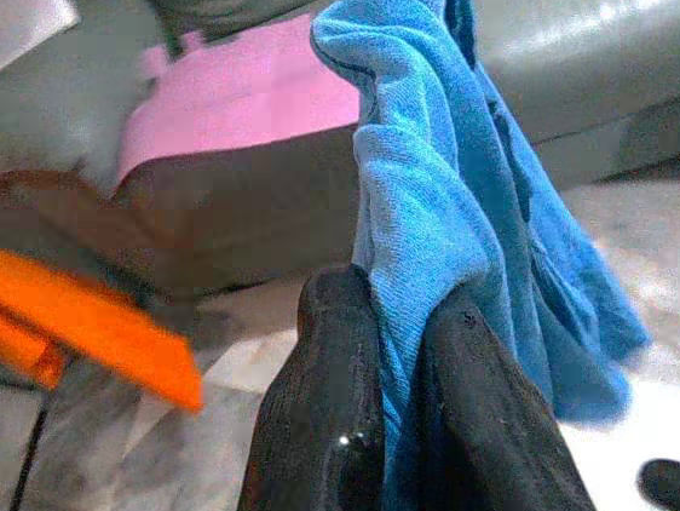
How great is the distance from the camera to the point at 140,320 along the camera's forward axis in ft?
2.823

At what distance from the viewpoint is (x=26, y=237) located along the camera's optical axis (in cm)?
88.7

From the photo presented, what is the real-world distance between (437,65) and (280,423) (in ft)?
0.313

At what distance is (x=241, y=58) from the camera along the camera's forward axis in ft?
2.950

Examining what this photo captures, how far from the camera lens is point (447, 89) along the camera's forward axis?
0.400ft

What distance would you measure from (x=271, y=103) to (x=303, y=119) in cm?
8.0

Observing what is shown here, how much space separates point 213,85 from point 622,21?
64.1 centimetres

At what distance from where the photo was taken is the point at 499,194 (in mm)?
130

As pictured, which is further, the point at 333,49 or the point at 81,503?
the point at 81,503

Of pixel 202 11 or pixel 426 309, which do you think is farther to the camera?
pixel 202 11

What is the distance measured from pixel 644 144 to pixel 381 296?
96.6 centimetres

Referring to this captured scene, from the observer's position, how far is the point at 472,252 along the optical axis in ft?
0.288

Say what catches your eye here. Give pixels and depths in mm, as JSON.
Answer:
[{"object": "blue shirt", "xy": [445, 220], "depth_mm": 88}]

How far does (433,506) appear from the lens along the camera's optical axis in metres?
0.065

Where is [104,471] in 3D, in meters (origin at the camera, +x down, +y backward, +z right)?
(0.427, -0.969, -0.465)

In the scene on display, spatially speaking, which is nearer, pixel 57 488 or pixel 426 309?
pixel 426 309

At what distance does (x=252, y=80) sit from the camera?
0.837 m

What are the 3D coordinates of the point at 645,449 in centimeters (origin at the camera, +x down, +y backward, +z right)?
(27.2, -67.0, 42.8)
